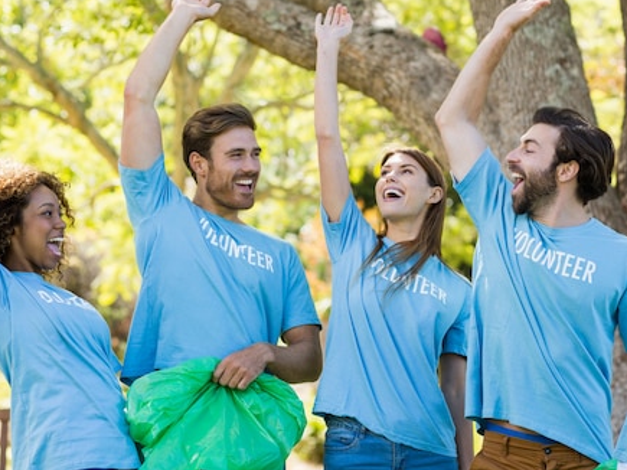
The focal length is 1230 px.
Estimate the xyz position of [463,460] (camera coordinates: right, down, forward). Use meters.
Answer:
(0.50, 0.75, 4.09)

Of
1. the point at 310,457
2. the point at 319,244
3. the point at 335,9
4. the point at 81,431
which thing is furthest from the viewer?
the point at 319,244

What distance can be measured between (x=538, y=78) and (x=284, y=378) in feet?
9.44

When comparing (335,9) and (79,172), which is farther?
(79,172)

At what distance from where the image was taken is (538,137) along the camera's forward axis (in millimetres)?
3848

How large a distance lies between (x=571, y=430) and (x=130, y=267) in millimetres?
9806

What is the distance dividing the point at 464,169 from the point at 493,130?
271cm

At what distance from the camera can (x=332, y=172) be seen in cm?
416

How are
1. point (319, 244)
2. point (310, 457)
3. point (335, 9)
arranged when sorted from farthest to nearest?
1. point (319, 244)
2. point (310, 457)
3. point (335, 9)

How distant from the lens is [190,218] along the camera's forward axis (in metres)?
3.94

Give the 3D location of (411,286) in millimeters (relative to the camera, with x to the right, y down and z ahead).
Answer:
(323, 169, 4055)

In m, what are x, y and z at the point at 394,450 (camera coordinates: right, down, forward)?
(0.25, 0.67, 3.86)

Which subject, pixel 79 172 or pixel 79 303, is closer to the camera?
pixel 79 303

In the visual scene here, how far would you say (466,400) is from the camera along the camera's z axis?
3748 mm

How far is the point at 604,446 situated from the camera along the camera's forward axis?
3.63 m

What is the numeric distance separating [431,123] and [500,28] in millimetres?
2592

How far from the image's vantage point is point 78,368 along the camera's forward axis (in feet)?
11.7

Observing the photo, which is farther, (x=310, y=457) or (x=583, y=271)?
(x=310, y=457)

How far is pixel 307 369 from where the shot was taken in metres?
3.96

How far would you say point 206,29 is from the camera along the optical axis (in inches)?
508

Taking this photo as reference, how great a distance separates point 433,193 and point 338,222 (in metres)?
0.36

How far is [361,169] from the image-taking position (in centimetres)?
1337

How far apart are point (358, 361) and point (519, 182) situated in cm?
76
